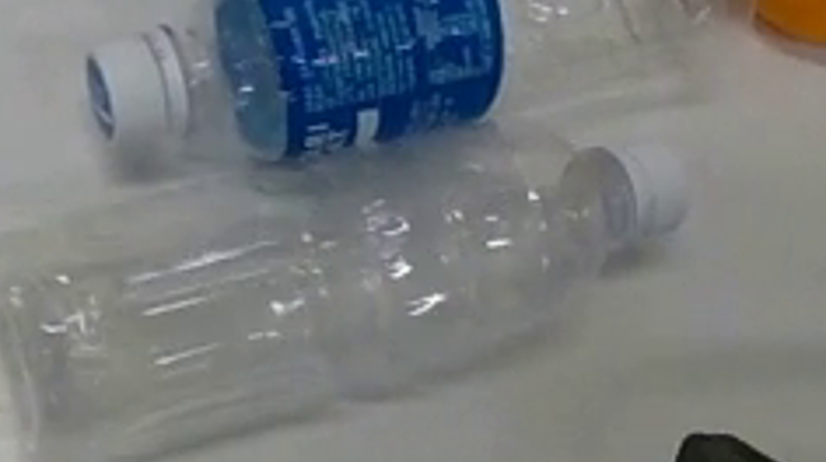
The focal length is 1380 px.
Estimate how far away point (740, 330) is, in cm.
46.0
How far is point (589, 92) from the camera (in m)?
0.47
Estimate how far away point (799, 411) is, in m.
0.46
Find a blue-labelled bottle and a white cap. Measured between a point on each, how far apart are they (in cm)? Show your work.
Blue-labelled bottle: at (397, 26), depth ≈ 38.4 cm
White cap: at (141, 85), depth ≈ 37.6 cm
Gap in the image plane ≈ 7.2 cm
Depth gap = 38.4 - 37.6 = 0.8 cm
Straight-line distance = √(gap in the image plane² + depth gap²) = √(7.2² + 0.8²) = 7.2 cm
